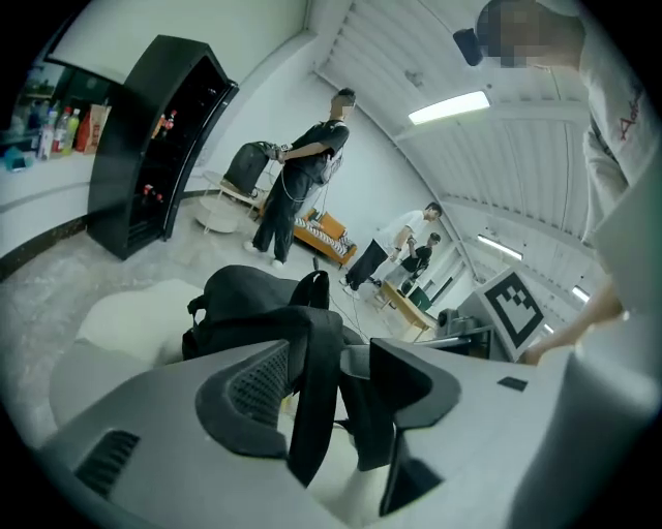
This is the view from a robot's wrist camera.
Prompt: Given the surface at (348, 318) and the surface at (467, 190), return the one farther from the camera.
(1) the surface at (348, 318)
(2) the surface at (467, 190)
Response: 2

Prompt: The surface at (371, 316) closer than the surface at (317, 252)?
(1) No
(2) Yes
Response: 2

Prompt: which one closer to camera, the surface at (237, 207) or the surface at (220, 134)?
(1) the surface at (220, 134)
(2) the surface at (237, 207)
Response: 1

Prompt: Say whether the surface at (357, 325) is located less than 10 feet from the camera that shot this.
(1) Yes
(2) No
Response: 1

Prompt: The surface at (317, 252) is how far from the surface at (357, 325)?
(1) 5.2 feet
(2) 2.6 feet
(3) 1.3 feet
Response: 1

